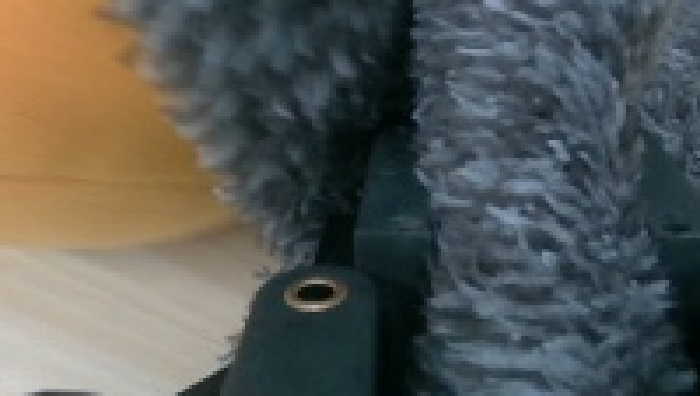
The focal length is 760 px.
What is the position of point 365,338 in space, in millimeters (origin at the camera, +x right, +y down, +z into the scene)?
(2, 12, 67)

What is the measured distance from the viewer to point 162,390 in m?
0.148

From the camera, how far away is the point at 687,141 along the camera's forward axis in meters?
0.106

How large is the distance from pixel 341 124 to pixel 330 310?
2.6 centimetres

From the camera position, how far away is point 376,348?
0.220 ft

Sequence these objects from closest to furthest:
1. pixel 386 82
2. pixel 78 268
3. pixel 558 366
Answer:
pixel 558 366
pixel 386 82
pixel 78 268

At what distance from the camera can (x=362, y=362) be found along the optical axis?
64mm

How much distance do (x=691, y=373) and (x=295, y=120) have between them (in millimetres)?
49

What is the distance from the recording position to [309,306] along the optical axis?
73mm

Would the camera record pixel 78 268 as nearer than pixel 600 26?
No

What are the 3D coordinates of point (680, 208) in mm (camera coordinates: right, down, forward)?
(36, 1, 79)

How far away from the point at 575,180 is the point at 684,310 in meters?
0.017

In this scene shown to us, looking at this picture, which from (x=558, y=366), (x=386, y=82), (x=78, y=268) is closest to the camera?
(x=558, y=366)

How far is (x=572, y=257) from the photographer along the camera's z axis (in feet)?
0.232

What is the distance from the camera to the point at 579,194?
72 millimetres

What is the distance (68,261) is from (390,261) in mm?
99

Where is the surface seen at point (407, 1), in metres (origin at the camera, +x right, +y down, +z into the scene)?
(0.007, -0.022, 0.084)

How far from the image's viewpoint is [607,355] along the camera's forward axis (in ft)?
0.223

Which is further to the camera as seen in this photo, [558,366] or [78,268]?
[78,268]

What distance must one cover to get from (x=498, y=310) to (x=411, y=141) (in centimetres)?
2.7

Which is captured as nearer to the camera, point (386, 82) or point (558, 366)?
point (558, 366)

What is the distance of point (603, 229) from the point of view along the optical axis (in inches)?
2.85
